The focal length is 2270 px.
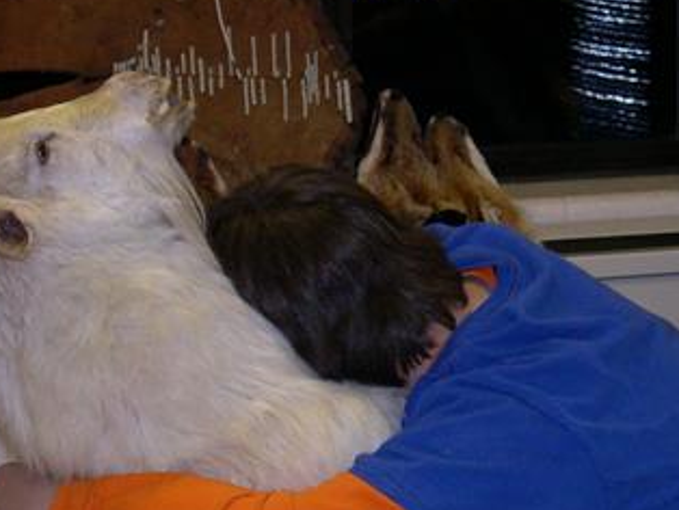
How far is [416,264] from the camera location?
223cm

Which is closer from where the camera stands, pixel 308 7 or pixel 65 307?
pixel 65 307

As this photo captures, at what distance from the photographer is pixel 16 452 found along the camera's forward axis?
2.31 metres

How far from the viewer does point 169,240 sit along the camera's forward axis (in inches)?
89.3

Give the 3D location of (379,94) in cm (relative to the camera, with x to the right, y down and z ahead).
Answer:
(7, -29, 405)

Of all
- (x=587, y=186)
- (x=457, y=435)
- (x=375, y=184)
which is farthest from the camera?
(x=587, y=186)

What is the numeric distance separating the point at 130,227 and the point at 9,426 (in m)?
0.23

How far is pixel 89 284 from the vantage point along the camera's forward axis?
222 cm

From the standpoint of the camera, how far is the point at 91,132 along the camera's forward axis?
7.58 feet

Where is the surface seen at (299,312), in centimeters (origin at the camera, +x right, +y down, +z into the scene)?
(-4, 6, 223)

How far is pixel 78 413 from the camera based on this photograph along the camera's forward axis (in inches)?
86.9

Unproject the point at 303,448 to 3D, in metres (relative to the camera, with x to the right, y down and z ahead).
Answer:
(-0.03, 0.19, 2.17)

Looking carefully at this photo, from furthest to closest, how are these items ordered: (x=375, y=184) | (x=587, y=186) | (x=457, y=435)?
(x=587, y=186) → (x=375, y=184) → (x=457, y=435)

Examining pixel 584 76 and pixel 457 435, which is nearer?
pixel 457 435

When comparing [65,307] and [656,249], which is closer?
[65,307]

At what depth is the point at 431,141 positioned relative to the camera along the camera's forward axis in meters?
3.67

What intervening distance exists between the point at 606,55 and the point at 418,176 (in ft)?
2.90

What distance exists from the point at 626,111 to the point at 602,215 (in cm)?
39

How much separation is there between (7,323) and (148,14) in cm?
152

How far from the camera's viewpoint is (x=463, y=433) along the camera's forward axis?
2.09 m

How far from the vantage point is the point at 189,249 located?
2.27 metres

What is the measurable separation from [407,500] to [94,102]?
22.8 inches

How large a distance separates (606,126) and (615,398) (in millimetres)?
2251
